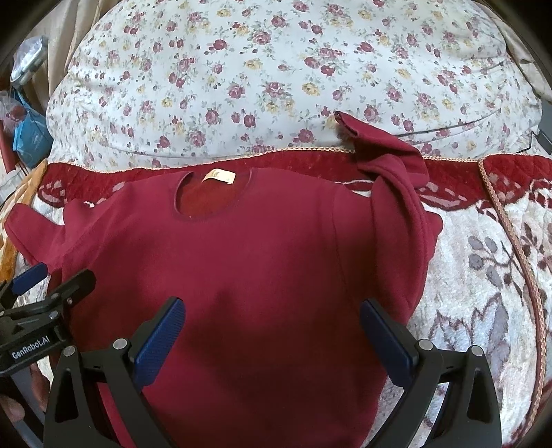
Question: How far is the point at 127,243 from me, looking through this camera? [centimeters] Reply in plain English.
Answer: The point at 127,243 lies at roughly 19.9 centimeters from the camera.

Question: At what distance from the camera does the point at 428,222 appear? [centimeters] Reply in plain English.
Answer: The z-distance from the camera to the point at 428,222 is 14.4 centimeters.

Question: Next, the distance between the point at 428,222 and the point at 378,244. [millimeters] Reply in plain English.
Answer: A string stretched from the point at 428,222 to the point at 378,244 would measure 55 millimeters.

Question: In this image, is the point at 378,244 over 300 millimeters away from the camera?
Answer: Nope

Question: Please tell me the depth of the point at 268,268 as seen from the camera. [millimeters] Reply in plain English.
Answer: From where the picture was taken, the point at 268,268 is about 167 millimeters away.

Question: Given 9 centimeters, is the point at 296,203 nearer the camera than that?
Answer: Nope

